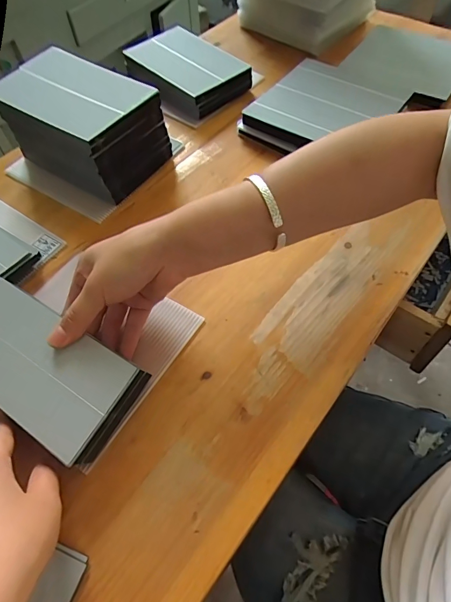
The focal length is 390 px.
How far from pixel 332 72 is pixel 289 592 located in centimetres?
63.7

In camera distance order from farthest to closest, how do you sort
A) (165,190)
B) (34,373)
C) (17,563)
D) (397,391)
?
(397,391), (165,190), (34,373), (17,563)

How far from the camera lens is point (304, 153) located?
28.6 centimetres

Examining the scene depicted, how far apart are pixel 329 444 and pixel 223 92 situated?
50.2 cm

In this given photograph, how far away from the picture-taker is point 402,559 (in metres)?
0.337

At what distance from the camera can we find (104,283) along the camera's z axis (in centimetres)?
28.7

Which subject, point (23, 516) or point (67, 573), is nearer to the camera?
point (23, 516)

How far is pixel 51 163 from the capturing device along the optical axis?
0.463 m

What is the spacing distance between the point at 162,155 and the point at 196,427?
32.9 centimetres

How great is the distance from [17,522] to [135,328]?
0.542ft

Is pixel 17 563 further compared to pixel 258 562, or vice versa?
pixel 258 562

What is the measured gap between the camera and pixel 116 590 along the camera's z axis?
25.5 centimetres

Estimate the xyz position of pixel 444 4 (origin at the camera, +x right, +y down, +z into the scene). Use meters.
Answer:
(0.922, -1.246, 1.637)

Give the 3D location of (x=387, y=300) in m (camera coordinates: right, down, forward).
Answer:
(0.152, 0.000, 0.365)

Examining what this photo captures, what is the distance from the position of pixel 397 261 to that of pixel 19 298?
1.154 ft

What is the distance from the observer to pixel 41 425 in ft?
0.911

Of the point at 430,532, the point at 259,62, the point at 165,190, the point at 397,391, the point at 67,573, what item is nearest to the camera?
the point at 67,573

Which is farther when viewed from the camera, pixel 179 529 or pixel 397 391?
pixel 397 391

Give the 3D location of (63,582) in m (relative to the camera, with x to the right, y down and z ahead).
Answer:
(-0.106, 0.184, 0.255)

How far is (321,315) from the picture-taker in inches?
14.31

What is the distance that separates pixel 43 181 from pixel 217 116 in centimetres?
23.8

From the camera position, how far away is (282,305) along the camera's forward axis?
0.371m

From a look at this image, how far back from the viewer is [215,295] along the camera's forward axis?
37.7 cm
